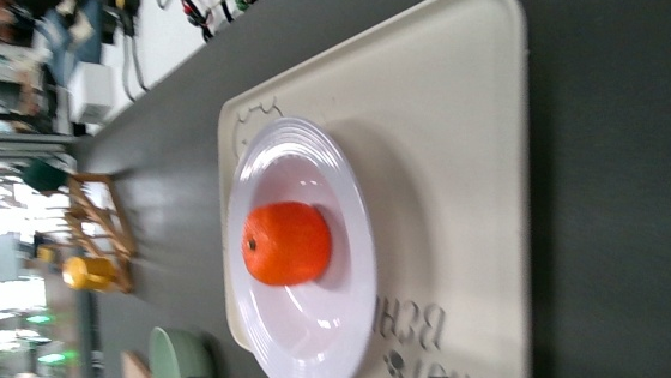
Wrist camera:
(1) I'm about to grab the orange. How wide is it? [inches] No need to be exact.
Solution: 3 in
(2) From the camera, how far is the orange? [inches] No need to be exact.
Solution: 13 in
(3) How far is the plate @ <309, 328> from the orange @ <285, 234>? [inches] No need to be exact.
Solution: 4 in
